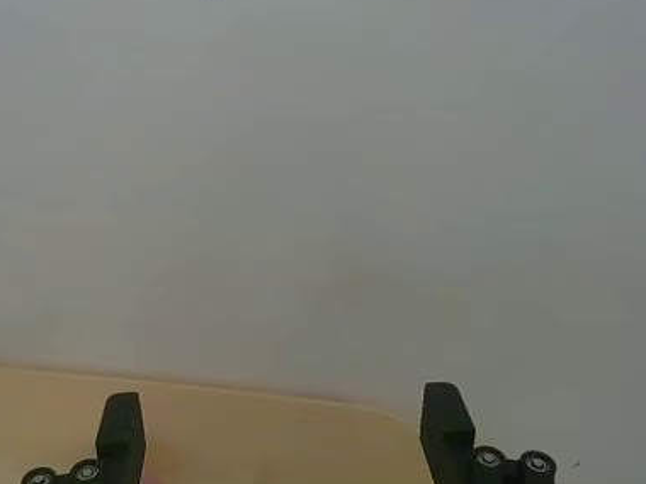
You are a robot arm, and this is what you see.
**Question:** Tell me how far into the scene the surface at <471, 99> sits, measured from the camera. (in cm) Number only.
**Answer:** 27.0

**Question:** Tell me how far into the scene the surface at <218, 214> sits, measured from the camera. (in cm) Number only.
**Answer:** 30.1

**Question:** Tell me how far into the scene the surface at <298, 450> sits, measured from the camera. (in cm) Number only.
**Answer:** 35.3

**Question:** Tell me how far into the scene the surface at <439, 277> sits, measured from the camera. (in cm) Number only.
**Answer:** 31.6

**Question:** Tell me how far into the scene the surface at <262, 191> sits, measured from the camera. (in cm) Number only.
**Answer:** 29.5

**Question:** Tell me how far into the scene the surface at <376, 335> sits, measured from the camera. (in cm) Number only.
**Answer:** 33.8

